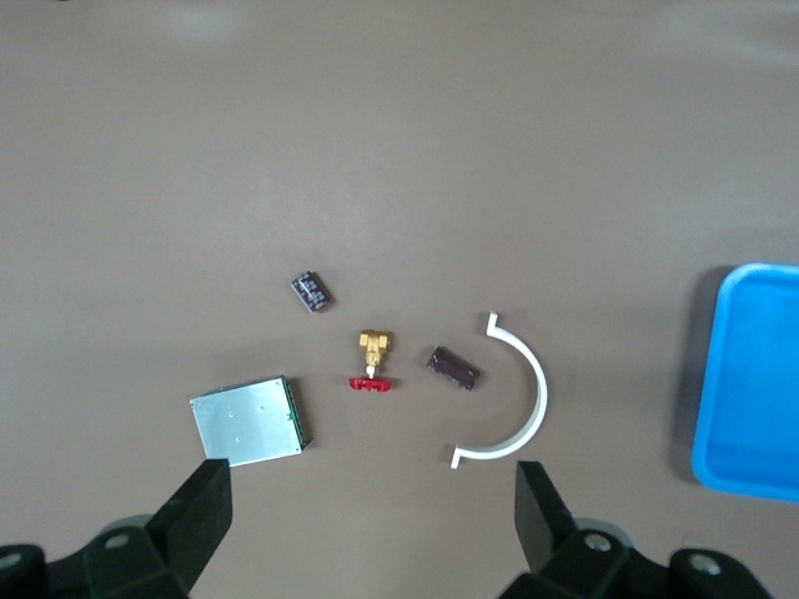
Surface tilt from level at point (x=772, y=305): 0°
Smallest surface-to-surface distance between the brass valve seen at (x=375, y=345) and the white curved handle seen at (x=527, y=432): 4.4 in
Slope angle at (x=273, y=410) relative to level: 1°
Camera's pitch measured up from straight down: 9°
